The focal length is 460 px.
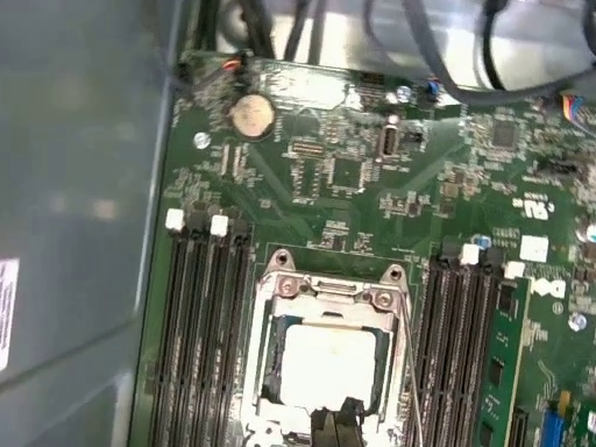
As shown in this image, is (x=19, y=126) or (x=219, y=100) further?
(x=219, y=100)

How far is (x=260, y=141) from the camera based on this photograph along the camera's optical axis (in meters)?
0.229

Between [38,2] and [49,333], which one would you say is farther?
[49,333]

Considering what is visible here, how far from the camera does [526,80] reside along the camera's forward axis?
0.791 ft

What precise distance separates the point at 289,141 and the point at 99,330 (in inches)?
4.74

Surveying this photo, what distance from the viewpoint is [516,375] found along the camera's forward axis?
0.625ft

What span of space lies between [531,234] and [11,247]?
0.217 meters

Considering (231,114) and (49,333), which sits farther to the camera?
(231,114)

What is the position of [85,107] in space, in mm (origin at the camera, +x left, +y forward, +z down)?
(69, 152, -38)

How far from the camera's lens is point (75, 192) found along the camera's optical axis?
152mm

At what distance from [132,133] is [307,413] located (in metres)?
0.149

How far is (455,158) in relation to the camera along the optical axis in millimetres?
227

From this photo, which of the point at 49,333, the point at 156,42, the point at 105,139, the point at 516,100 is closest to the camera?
the point at 49,333

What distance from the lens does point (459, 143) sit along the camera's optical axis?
227mm

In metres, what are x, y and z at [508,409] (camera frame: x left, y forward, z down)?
(-0.090, 0.192, 0.080)

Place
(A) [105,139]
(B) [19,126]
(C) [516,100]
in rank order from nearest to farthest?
1. (B) [19,126]
2. (A) [105,139]
3. (C) [516,100]

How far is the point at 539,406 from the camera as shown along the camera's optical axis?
0.223m

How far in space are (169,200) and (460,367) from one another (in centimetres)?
16.4

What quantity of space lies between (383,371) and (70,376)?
0.453ft

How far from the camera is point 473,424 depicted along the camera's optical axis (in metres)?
0.219

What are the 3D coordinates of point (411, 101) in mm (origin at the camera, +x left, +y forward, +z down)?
(-56, 228, -60)

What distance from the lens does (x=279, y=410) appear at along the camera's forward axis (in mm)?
217

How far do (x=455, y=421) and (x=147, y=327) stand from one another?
15.8cm
